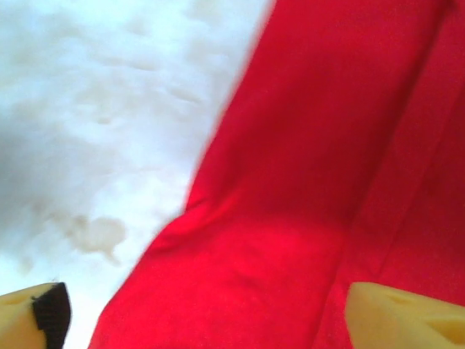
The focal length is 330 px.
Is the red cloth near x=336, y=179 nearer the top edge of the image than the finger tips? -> yes
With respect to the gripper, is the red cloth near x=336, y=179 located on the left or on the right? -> right
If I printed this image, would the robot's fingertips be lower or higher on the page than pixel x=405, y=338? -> higher
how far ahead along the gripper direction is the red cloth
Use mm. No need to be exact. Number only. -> 84
